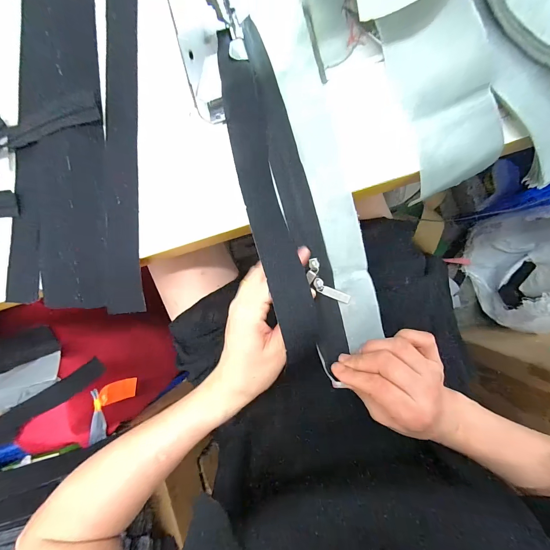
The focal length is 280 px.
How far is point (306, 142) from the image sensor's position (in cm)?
28.5

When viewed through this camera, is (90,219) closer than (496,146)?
No

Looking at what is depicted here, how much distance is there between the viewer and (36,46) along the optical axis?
1.063 feet

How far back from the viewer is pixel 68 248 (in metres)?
0.312

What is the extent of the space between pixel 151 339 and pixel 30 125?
1.376 ft

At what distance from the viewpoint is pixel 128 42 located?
0.321 m

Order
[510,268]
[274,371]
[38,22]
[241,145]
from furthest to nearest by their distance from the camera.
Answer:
1. [510,268]
2. [38,22]
3. [241,145]
4. [274,371]

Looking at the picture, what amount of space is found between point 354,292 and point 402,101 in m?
0.195

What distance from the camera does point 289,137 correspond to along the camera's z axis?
0.932 feet

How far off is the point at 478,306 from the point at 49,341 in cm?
109.5

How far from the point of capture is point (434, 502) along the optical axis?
0.912 feet

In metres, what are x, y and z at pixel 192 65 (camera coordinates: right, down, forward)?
(-0.093, -0.237, 0.312)

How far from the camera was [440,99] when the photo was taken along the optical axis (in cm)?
25.7

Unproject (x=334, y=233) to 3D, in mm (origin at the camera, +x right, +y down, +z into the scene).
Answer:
(61, -43, 285)

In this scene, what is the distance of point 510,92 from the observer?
242 millimetres

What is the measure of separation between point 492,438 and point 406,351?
13.6cm

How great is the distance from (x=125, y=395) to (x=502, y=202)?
3.222 feet

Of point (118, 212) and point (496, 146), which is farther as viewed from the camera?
point (118, 212)

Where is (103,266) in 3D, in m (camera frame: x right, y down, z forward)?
(-0.191, -0.010, 0.308)

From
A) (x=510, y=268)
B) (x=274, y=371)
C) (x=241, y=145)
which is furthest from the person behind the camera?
(x=510, y=268)

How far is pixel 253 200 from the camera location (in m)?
0.276

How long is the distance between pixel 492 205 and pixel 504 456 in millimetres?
694

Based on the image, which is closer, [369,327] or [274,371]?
[274,371]
